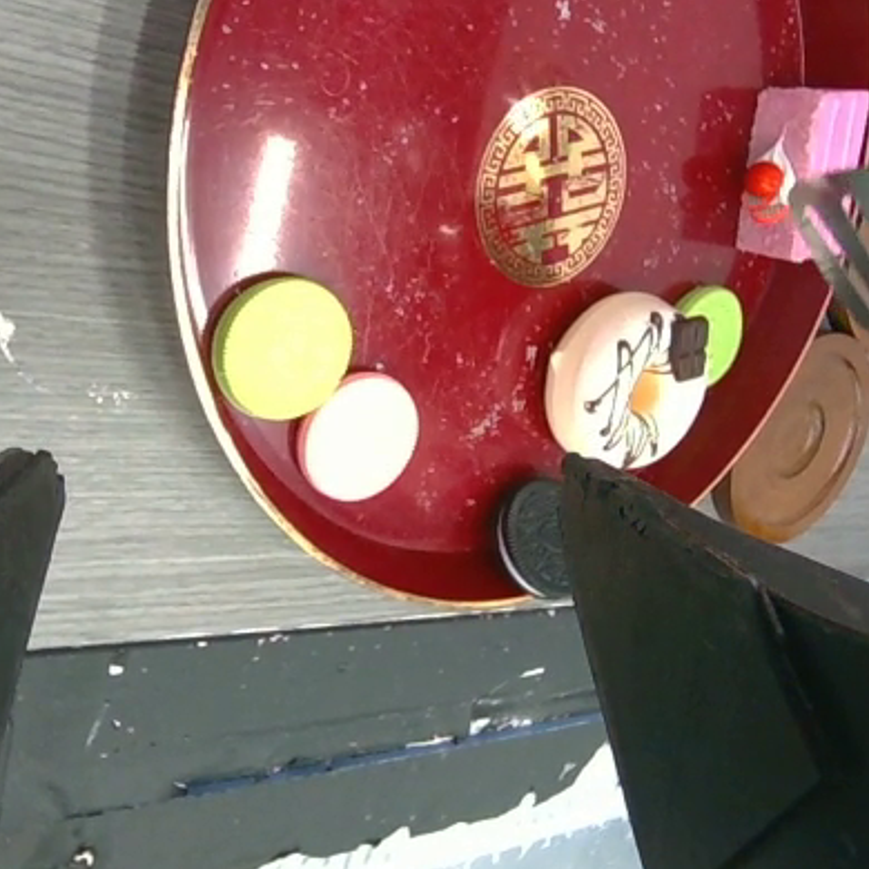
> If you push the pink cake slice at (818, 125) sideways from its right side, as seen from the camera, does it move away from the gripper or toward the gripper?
toward the gripper
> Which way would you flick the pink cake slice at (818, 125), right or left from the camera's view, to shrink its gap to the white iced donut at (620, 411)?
left
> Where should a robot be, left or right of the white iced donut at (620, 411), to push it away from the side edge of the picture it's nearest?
right
